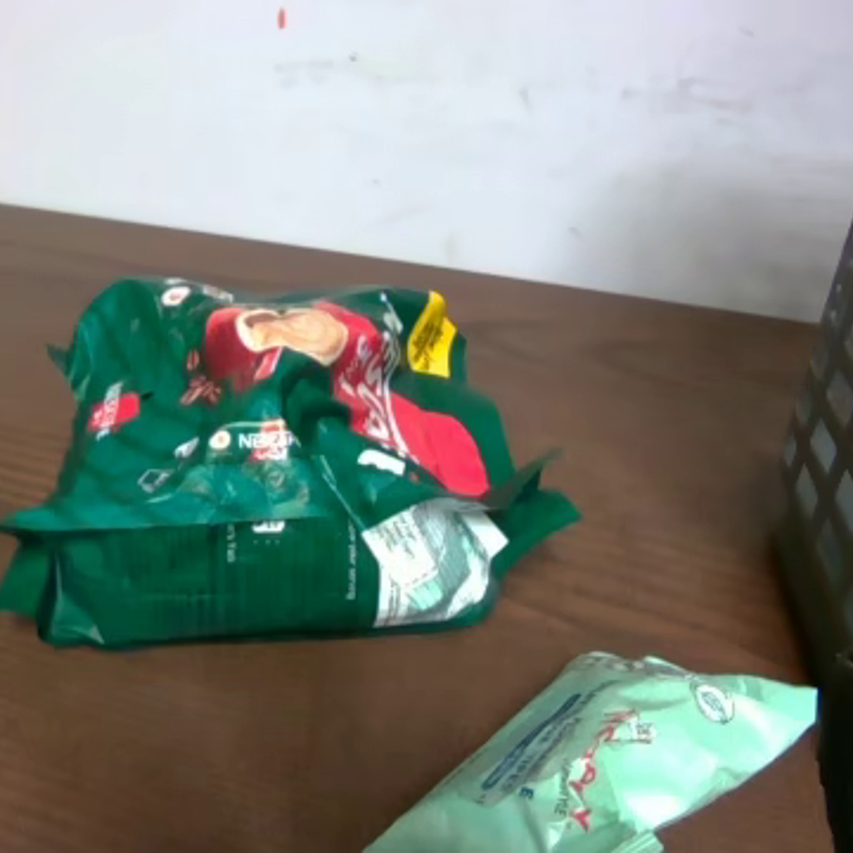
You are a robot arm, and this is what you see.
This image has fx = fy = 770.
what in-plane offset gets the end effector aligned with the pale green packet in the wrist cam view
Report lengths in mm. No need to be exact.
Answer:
right by 88mm, down by 100mm
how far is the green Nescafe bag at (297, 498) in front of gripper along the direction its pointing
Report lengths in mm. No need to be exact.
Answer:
165mm
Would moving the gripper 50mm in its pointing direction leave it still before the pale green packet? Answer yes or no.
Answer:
yes
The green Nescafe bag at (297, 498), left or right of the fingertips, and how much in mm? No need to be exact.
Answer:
left by 10mm
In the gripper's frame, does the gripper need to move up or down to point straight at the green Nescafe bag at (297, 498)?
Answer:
down
